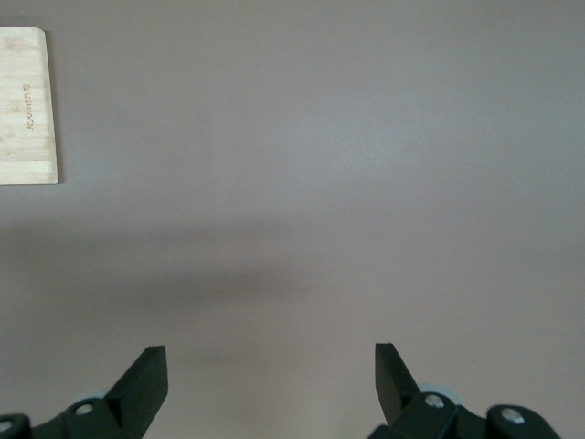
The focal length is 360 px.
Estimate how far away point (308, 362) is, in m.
0.61
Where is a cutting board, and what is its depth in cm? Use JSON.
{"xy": [27, 128], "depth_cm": 55.4}
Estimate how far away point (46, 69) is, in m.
0.55
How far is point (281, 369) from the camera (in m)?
0.61
